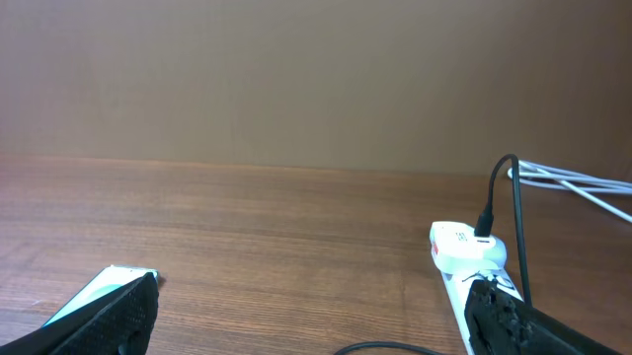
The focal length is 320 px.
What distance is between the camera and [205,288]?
348mm

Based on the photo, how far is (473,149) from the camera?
60.6 cm

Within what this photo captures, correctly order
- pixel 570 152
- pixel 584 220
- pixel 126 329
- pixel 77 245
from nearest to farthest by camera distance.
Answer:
pixel 126 329
pixel 77 245
pixel 584 220
pixel 570 152

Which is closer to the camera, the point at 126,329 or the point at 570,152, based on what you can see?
the point at 126,329

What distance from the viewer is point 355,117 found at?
1.969 feet

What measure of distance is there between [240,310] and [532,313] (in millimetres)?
297

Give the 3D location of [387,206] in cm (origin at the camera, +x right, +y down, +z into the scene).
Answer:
(11.9, 4.8, 51.1)

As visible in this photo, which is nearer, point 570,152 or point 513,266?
point 513,266

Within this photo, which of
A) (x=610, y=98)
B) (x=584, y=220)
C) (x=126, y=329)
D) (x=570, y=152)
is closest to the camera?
(x=126, y=329)

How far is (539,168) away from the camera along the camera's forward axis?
59.4cm

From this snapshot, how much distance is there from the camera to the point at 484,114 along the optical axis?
57.6 centimetres

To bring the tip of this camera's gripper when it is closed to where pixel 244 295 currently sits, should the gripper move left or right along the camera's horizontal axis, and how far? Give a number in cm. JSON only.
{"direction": "left", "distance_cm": 7.3}

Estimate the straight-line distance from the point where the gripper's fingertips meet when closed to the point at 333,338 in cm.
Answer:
23.0

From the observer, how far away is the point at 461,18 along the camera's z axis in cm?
51.3

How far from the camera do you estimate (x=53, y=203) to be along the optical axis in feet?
1.68

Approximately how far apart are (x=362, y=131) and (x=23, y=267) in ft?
1.75

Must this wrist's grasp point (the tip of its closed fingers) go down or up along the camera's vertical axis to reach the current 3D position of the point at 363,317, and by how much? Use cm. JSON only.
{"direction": "down", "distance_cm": 10.4}

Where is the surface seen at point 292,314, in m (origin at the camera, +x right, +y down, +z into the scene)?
(-0.020, 0.137, 0.318)

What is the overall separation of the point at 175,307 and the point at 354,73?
0.45 metres

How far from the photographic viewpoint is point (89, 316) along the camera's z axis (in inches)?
2.66

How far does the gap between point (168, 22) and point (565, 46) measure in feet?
2.20

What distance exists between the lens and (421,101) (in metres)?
0.58

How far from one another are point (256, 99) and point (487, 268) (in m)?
0.47

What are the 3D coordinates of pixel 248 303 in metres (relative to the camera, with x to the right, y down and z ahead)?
(-0.067, 0.131, 0.330)

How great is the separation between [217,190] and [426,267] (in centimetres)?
35.7

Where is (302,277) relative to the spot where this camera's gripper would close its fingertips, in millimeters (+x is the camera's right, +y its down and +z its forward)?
(-11, 80, 270)
